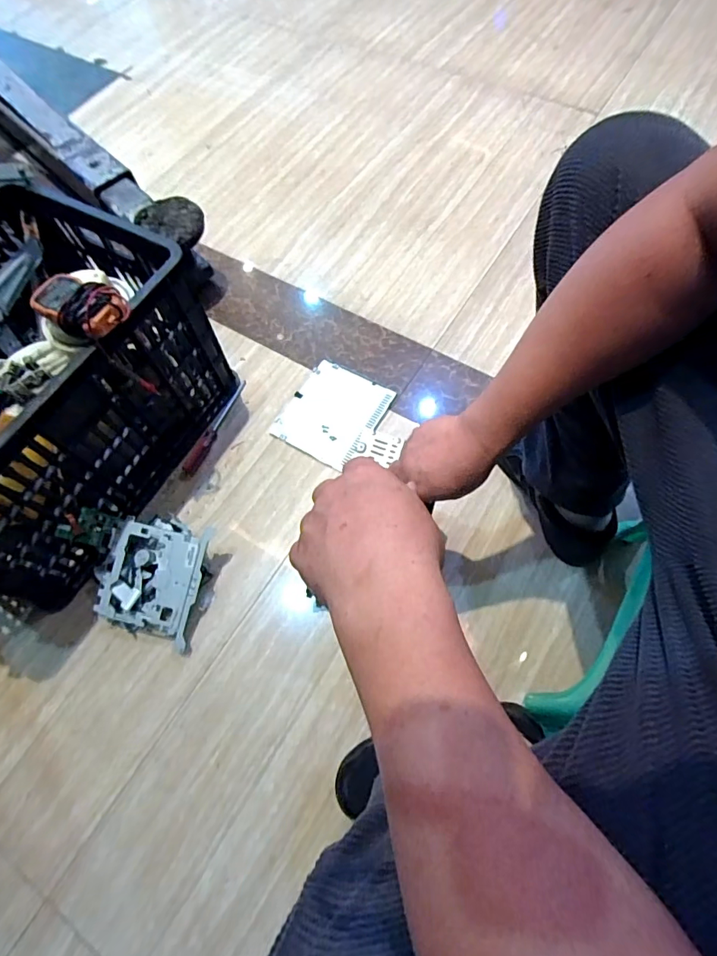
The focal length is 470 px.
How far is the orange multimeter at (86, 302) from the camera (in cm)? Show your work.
Edge pixels: (30, 305), (129, 305)
Physical span ≈ 11.5 cm
Span in the image = 129 - 30 = 99 px
Depth = focal length * physical span / span in the image = 470 * 11.5 / 99 = 54.6 cm
